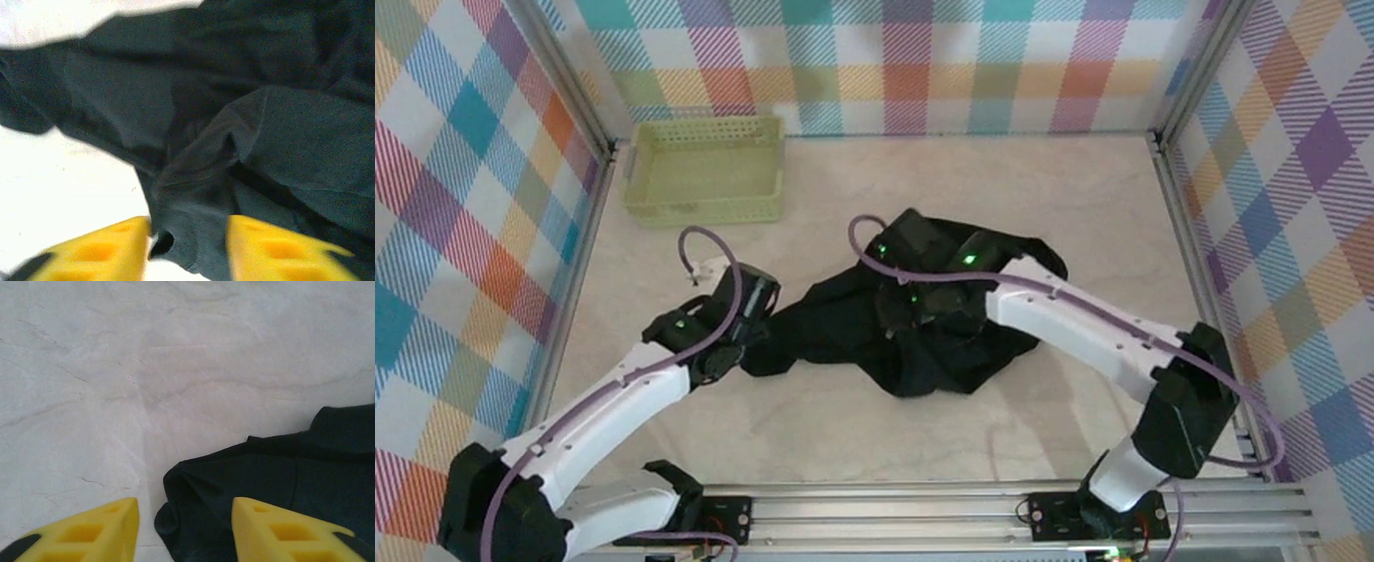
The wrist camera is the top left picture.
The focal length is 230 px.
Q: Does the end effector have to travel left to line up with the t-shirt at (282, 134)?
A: no
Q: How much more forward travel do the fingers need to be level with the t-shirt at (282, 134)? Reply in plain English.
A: Along where the gripper points, the separation between its tips and the t-shirt at (282, 134) is 4.2 inches.
